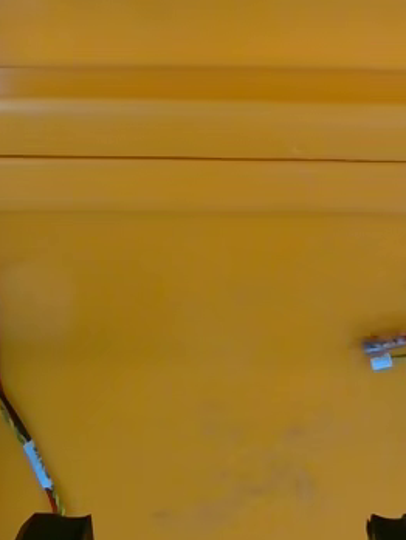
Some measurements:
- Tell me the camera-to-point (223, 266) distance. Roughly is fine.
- 9 in
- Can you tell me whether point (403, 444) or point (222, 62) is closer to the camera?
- Point (222, 62)
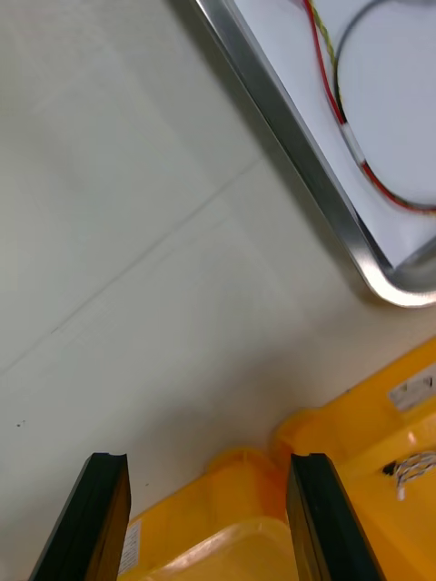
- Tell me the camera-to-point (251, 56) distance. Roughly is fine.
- 7 in
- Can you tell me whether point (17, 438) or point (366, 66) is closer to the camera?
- Point (366, 66)
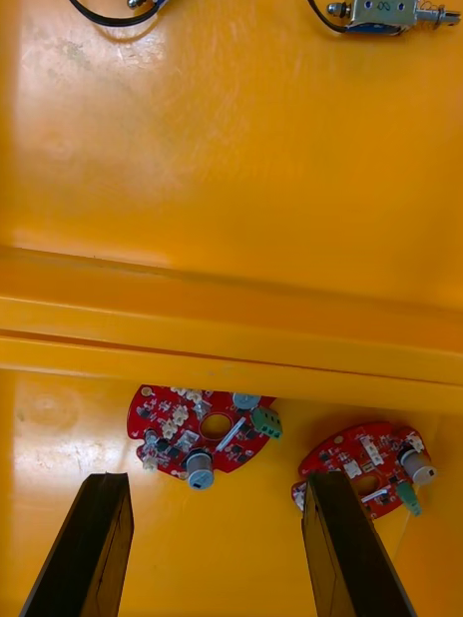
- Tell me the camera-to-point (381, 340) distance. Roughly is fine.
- 7 in
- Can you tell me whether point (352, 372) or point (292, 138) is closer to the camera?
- Point (352, 372)
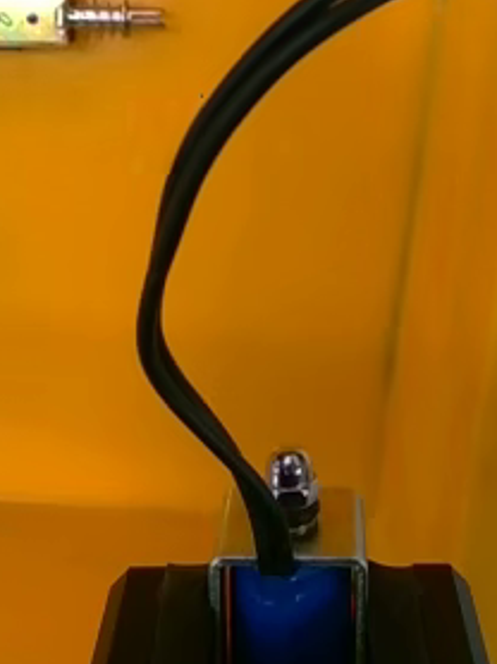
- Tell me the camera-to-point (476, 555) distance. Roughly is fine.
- 9 in
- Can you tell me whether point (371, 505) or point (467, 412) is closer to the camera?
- Point (467, 412)
